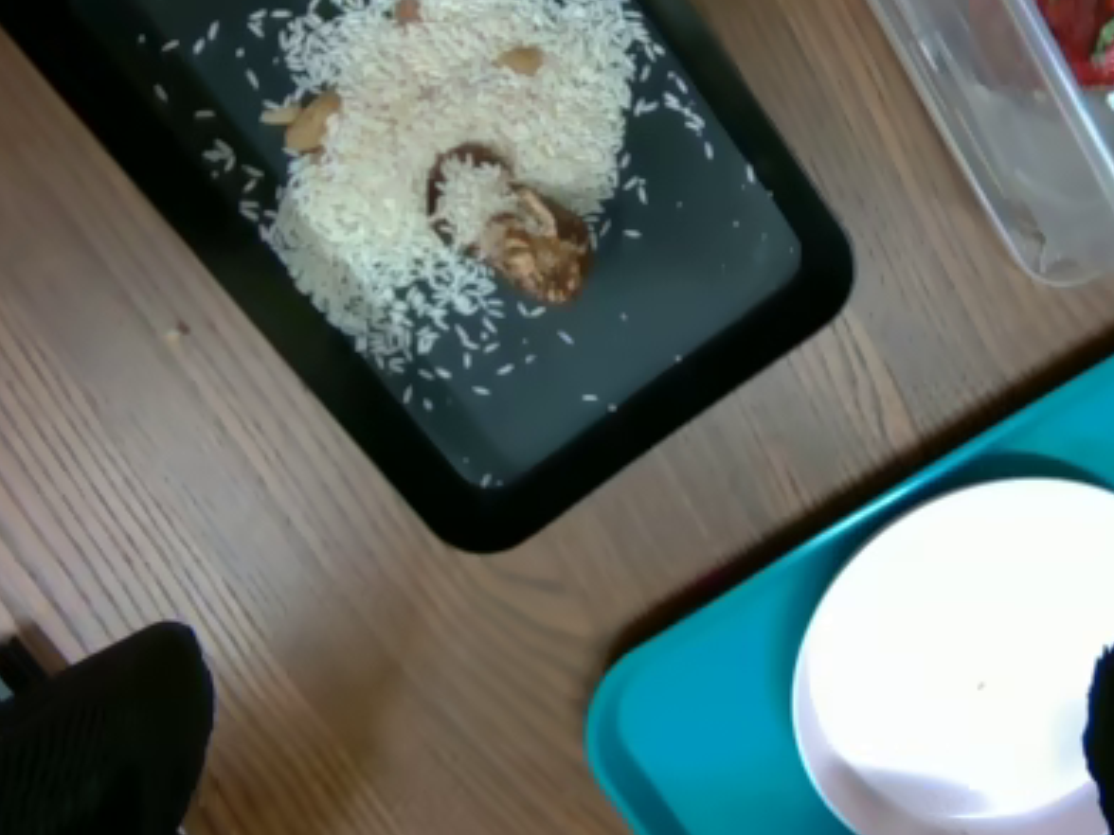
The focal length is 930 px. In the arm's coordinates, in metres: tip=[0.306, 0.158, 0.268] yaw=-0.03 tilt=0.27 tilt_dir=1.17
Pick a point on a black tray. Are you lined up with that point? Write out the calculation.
Black tray: pixel (112, 7)
Going straight down, the gripper lands at: (584, 294)
Error right in the image ~ -0.166 m
Error up in the image ~ 0.105 m
Image right, in the arm's axes = (cos(yaw), sin(yaw)) = (cos(-0.03), sin(-0.03)) = (1.000, -0.030)
Image up, in the arm's axes = (-sin(yaw), cos(yaw)) = (0.030, 1.000)
Move = error right * image right + error up * image up = -0.166 * (1.000, -0.030) + 0.105 * (0.030, 1.000) = (-0.163, 0.110) m
Target = tip + move = (0.306, 0.158) + (-0.163, 0.110) = (0.143, 0.268) m
Length of the move = sqrt((-0.163)**2 + 0.110**2) = 0.197 m
Lined up (within 0.02 m)? 0.197 >= 0.02, so no
